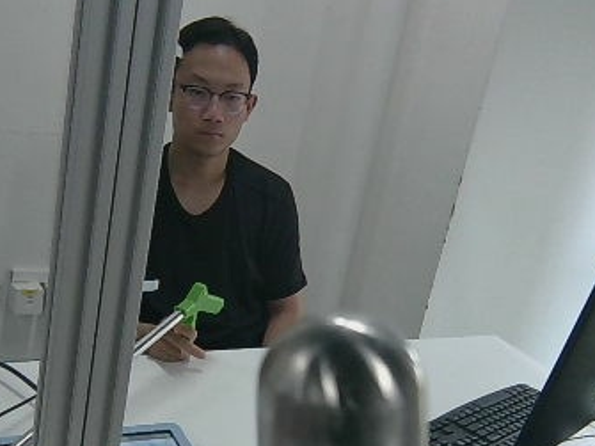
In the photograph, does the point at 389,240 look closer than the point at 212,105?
No

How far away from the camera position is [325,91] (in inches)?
111.20

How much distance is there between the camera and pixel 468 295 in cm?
259.7

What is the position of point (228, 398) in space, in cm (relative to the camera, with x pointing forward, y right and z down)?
(135.2, -11.5, 29.2)

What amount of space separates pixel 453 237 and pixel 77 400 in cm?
199.1

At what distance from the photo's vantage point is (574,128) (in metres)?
2.60

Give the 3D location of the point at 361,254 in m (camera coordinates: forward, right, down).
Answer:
(2.712, 0.209, 0.106)

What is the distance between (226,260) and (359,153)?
3.443 ft

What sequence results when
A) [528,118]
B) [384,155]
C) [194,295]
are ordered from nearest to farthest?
[194,295], [528,118], [384,155]

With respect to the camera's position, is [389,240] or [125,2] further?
[389,240]

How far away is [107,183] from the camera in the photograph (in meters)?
0.55

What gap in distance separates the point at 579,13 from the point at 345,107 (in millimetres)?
752

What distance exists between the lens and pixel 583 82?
100.43 inches

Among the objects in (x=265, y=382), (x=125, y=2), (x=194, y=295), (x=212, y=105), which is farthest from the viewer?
(x=212, y=105)

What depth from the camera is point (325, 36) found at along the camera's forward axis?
2.82 meters

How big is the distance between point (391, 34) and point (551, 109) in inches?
20.92

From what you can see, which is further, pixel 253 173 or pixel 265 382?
pixel 253 173

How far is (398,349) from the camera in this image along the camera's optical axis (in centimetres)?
10.7

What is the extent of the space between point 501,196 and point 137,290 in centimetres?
207.6

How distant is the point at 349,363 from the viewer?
10.2cm

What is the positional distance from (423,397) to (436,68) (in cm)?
244.8

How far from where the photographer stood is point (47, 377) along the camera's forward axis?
57.6cm

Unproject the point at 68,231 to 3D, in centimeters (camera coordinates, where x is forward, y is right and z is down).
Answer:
(54.9, -15.2, 0.6)
